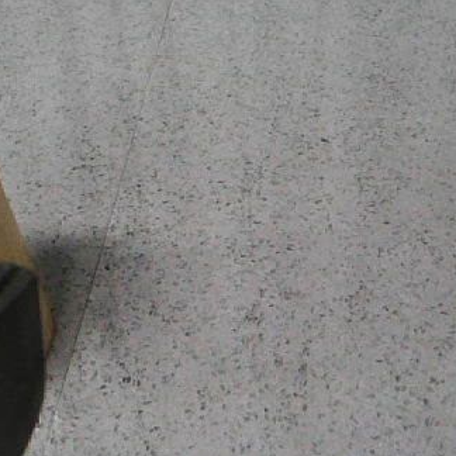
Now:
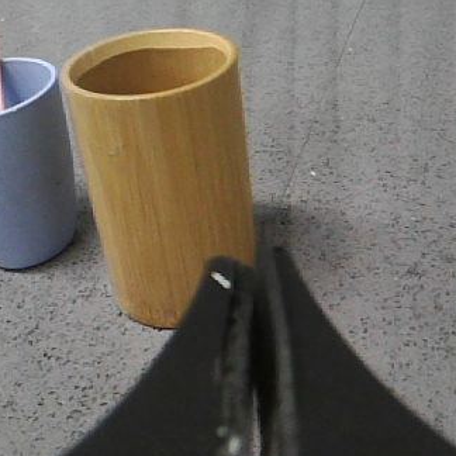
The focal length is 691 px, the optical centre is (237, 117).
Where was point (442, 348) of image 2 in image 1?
[284, 417]
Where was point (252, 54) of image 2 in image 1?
[64, 26]
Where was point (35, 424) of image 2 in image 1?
out of view
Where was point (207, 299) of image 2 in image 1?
on the gripper
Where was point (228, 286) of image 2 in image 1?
on the gripper
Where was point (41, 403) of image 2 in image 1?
out of view
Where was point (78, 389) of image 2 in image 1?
out of view
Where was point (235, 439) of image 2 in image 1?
on the gripper
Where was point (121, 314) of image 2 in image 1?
out of view
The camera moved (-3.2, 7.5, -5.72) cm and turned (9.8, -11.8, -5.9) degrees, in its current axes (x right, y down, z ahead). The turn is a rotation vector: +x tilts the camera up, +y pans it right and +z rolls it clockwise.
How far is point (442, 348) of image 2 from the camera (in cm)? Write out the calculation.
In image 1: (284, 417)
Lens distortion: small
Without the rotation = (284, 417) rotated by (-9.8, 11.8, 5.9) degrees = (401, 596)
Parallax in y = 596 - 348 = 248 px
Pixels from centre = 596 - 117 = 479 px
Depth = (focal length * move down - pixels from centre * move ahead) / parallax = (691 * 7.5 - 479 * (-5.72)) / 248 = (5182.5 - (-2739.88)) / 248 = 7922.38 / 248 = 31.9 cm
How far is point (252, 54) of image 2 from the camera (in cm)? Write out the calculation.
In image 1: (64, 26)
Lens distortion: small
Without the rotation = (64, 26) rotated by (-9.8, 11.8, 5.9) degrees = (215, 136)
Parallax in y = 136 - 54 = 82 px
Pixels from centre = 136 - 117 = 19 px
Depth = (focal length * move down - pixels from centre * move ahead) / parallax = (691 * 7.5 - 19 * (-5.72)) / 82 = (5182.5 - (-108.68)) / 82 = 5291.18 / 82 = 64.5 cm
